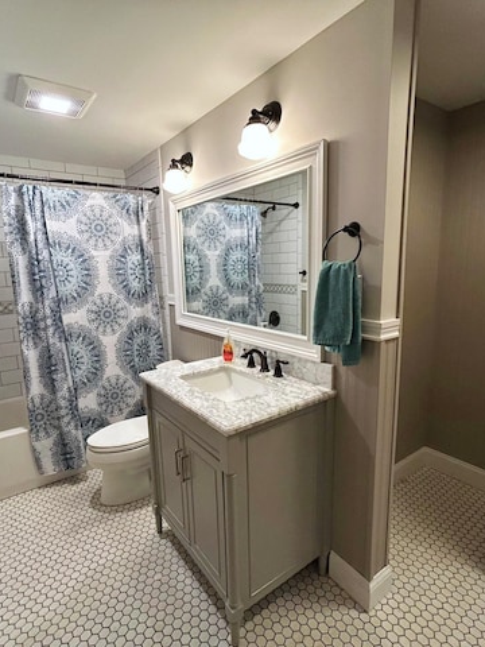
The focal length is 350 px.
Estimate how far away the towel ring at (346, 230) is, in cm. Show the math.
Endpoints: (354, 221), (354, 262)
True size: about 15.4 cm
Size in pixels = 262 - 221 = 41 px
Depth = focal length * true size / size in pixels = 350 * 15.4 / 41 = 131.5 cm
